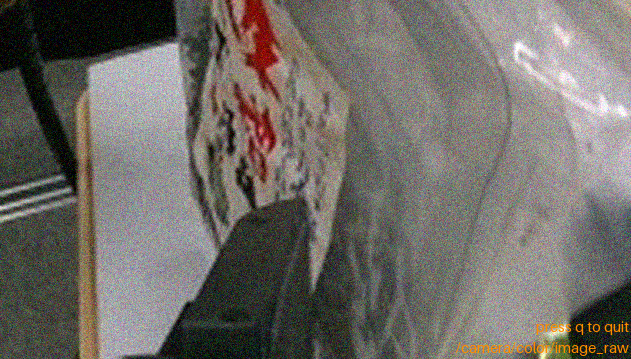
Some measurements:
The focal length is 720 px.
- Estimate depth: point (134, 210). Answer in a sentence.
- The depth is 37 centimeters.
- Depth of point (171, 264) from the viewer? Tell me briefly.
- Looks like 35 centimeters.
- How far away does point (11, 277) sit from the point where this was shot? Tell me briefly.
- Around 127 centimeters.
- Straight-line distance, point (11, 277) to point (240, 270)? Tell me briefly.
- Straight line: 130 centimeters.
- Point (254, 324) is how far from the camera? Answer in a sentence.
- It's roughly 7 centimeters from the lens.
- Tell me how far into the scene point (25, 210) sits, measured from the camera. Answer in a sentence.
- I'd say 137 centimeters.
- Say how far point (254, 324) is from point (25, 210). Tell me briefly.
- About 140 centimeters.
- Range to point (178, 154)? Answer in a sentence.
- The camera is 40 centimeters from point (178, 154).
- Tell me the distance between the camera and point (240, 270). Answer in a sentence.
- I'd estimate 8 centimeters.
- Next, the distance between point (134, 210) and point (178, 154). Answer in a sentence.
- I get 4 centimeters.
